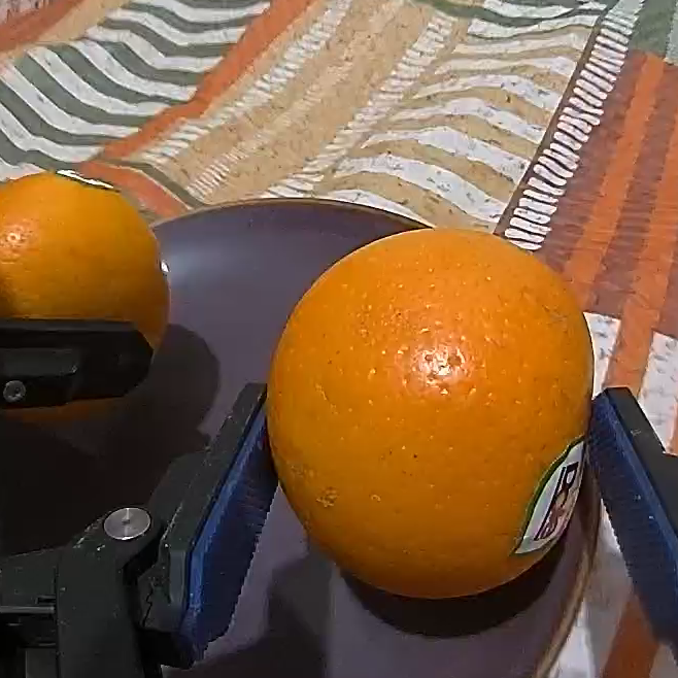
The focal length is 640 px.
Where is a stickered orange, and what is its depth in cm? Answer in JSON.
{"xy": [431, 374], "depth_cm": 9.3}
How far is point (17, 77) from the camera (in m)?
0.31
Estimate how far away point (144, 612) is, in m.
0.06
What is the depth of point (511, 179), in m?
0.25
